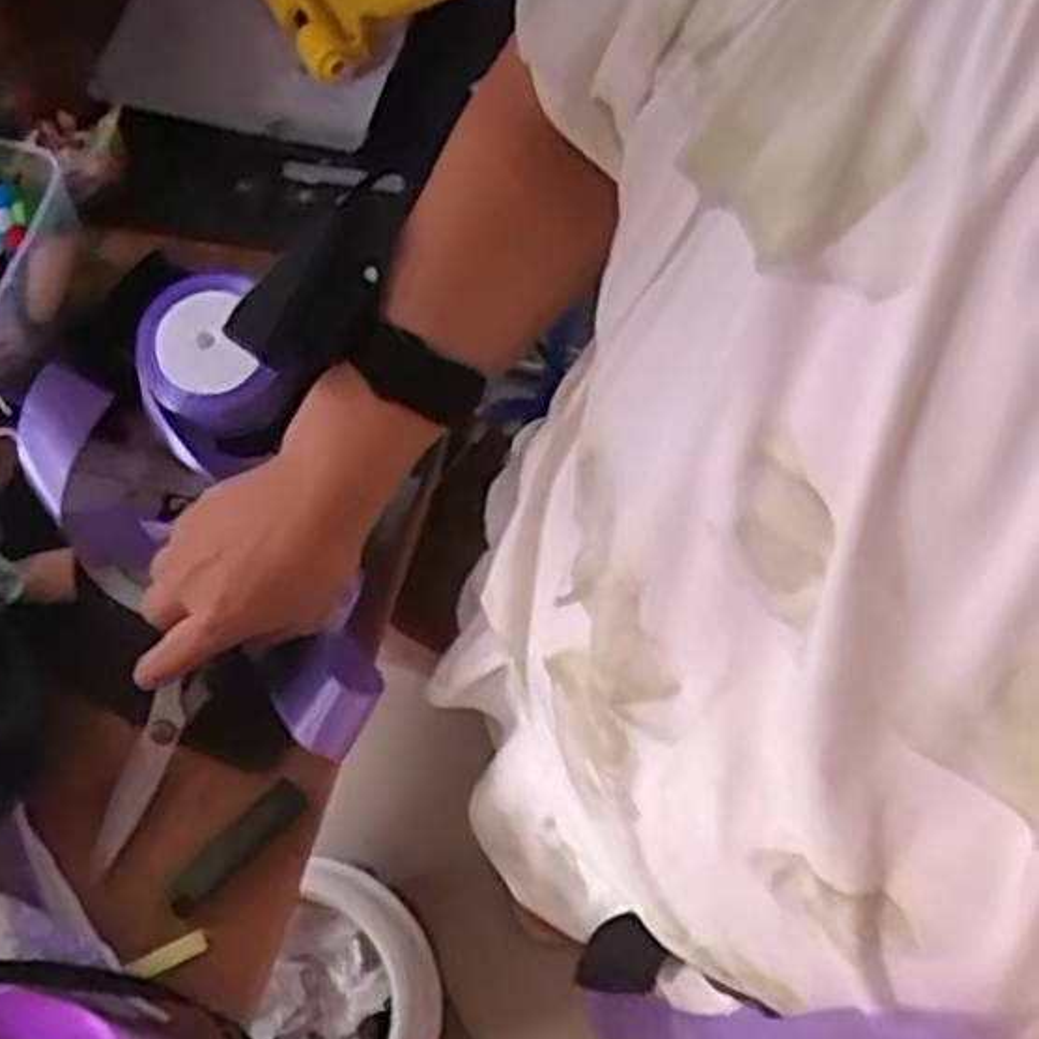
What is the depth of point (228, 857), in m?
0.554
